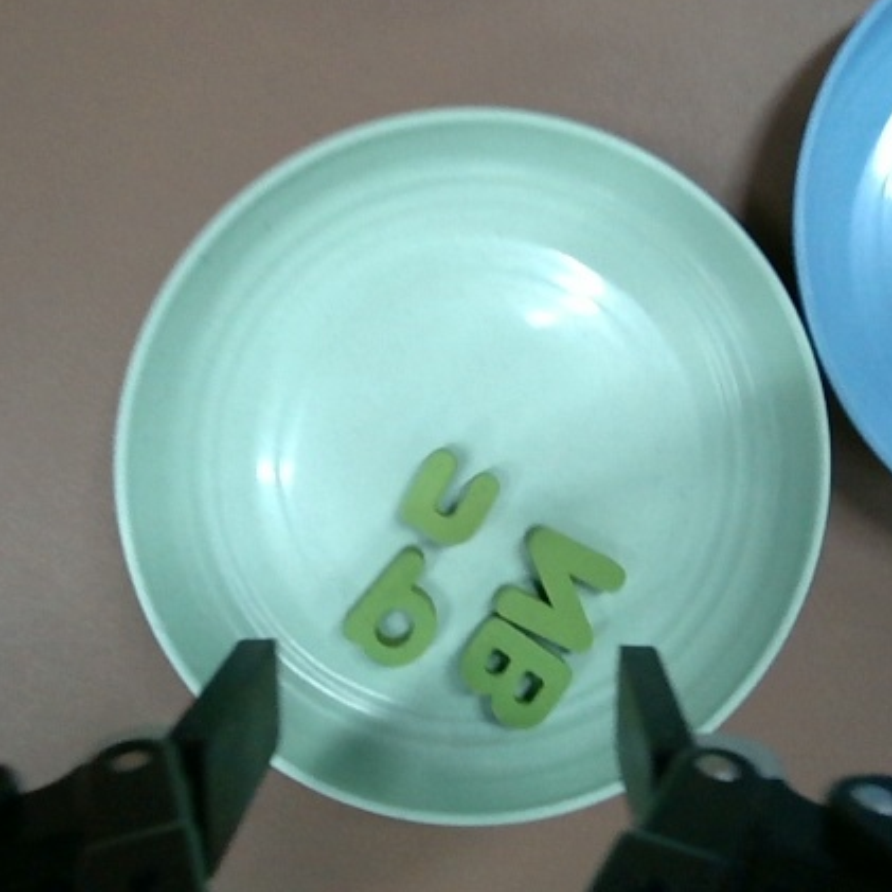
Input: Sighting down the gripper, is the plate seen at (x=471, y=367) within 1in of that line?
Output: no
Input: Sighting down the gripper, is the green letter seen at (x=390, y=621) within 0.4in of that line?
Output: no
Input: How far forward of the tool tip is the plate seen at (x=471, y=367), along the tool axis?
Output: The plate seen at (x=471, y=367) lies ahead of the gripper tips, along the gripper axis, by 8.6cm.
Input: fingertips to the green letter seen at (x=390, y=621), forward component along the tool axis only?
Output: Moving straight along its axis, the tool tip reaches the level of the green letter seen at (x=390, y=621) after 7.8cm.
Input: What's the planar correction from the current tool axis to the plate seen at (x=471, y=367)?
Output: Aligning the claw with the plate seen at (x=471, y=367) in gripper coordinates takes 0.2cm to the right and 6.2cm up.
